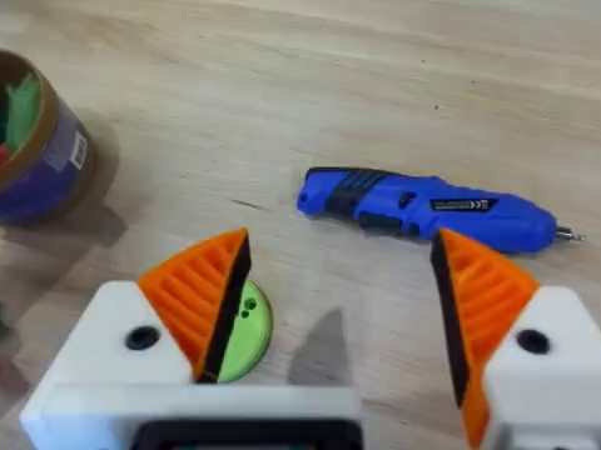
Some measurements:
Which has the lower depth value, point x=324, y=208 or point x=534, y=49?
point x=324, y=208
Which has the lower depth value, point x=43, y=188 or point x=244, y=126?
point x=43, y=188
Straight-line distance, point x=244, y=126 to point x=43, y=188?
18.4 centimetres
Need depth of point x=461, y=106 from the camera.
43.4 centimetres
